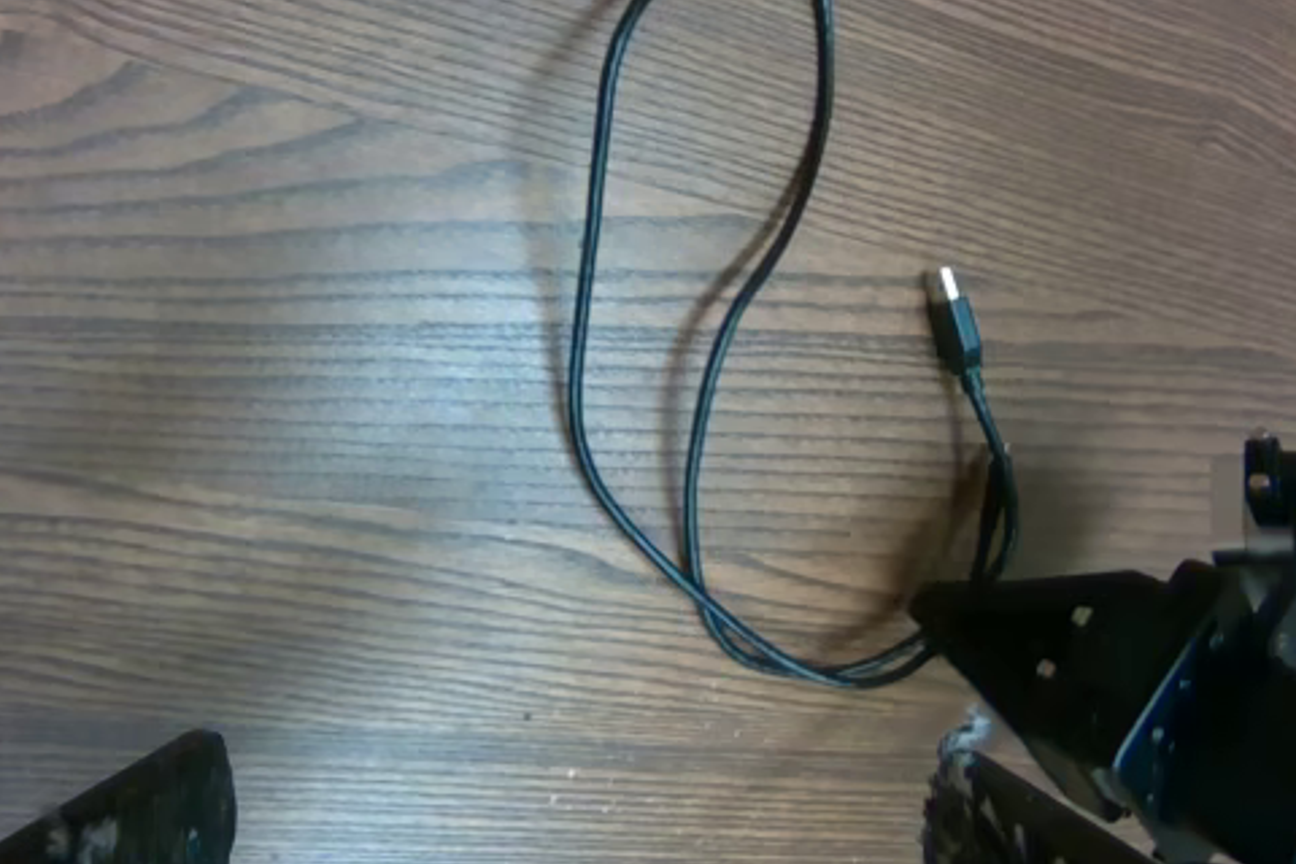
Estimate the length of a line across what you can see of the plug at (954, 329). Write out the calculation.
Physical span ≈ 4.3 cm
Endpoints: (939, 268), (966, 376)
Span in pixels = √((966 - 939)² + (376 - 268)²) = 111 px
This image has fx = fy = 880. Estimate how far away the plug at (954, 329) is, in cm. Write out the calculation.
Depth = focal length · physical span / span in pixels = 880 · 4.3 / 111 = 34.1 cm
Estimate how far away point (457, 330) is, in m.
0.284
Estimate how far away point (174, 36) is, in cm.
25.3
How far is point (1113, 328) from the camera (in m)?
0.368
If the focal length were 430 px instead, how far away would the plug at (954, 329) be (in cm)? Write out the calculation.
Depth = focal length · physical span / span in pixels = 430 · 4.3 / 111 = 16.7 cm
